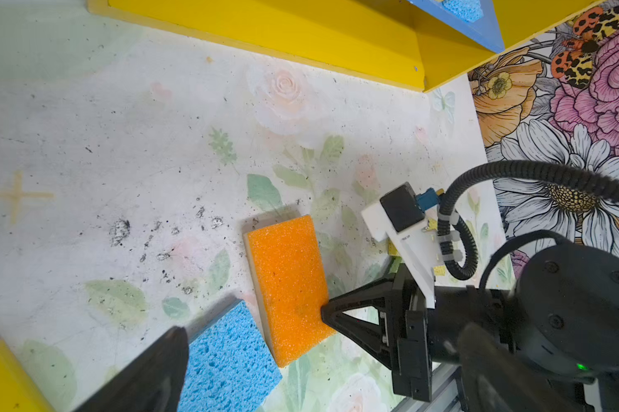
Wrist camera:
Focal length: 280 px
Query: From the fingertips, how far forward (along the gripper axis) is the yellow sponge @ column 284, row 255?
[a] 241 mm
[b] 149 mm
Result: [b]
Query: In the gripper's own frame, what is the left/right and up/down move toward the blue sponge @ column 234, row 376?
[a] 71 mm right, 140 mm down
[b] 71 mm right, 140 mm up
[c] 71 mm left, 140 mm down
[d] 71 mm left, 140 mm up
Result: [c]
Query: Looking at the image, how far left or right of the fingertips is the yellow sponge @ column 284, row 255?
[a] 37 mm right
[b] 37 mm left
Result: [b]
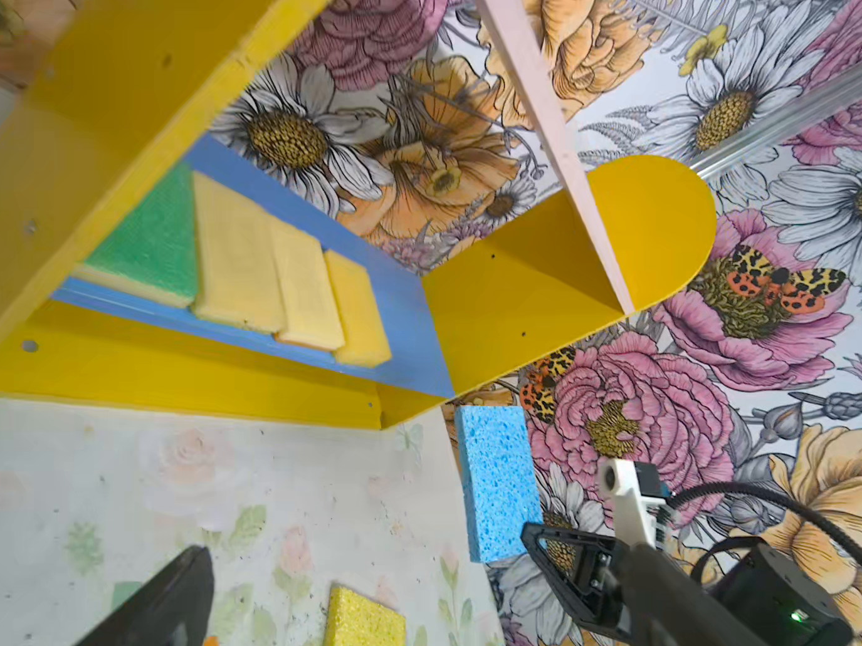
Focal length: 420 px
Query: From the fingertips, how far forward (along the gripper axis) is the green-topped sponge @ column 144, row 263?
[a] 535 mm
[b] 188 mm
[c] 317 mm
[d] 111 mm
Result: [b]
Query: In the gripper's own frame, what is the left/right and up/down move toward the green-topped sponge @ column 144, row 263?
[a] 164 mm left, 7 mm up
[b] 164 mm right, 7 mm up
Result: [a]
Query: Looking at the image, how far left or right of the fingertips is the blue sponge @ column 491, row 428?
[a] 69 mm left
[b] 69 mm right
Result: [b]
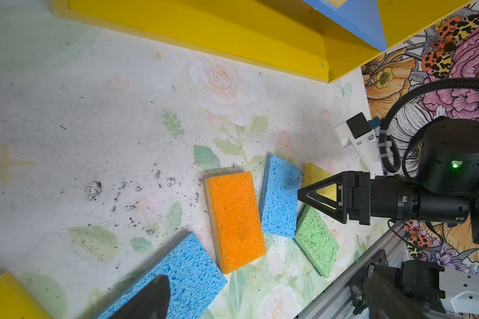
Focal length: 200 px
Query: From the fingertips, how far forward (along the gripper axis) is the blue sponge @ column 280, row 185?
[a] 1310 mm
[b] 416 mm
[c] 738 mm
[d] 235 mm
Result: [d]
Query: Looking at the image, how far left or right of the fingertips is the green sponge @ column 318, row 244?
[a] 97 mm right
[b] 97 mm left
Result: [a]
